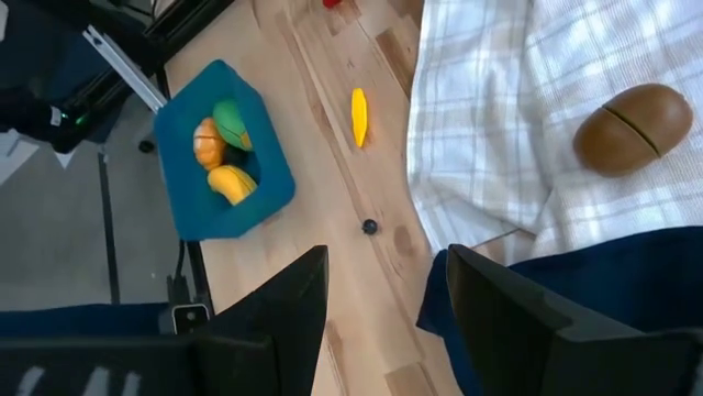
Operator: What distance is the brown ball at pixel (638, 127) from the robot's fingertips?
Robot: It's 209 mm.
